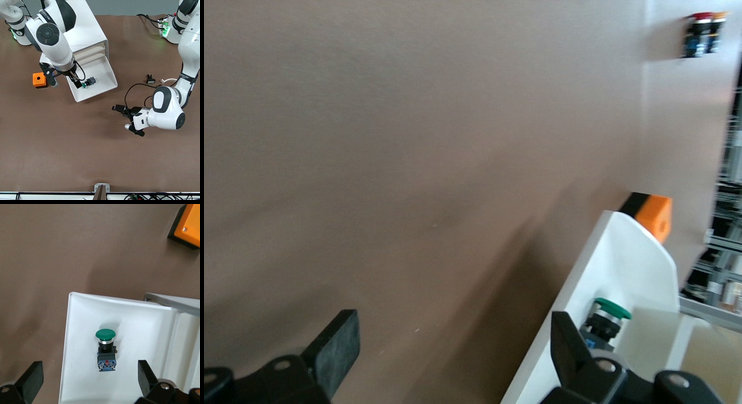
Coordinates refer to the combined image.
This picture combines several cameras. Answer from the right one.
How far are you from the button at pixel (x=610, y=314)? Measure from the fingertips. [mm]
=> Approx. 249 mm
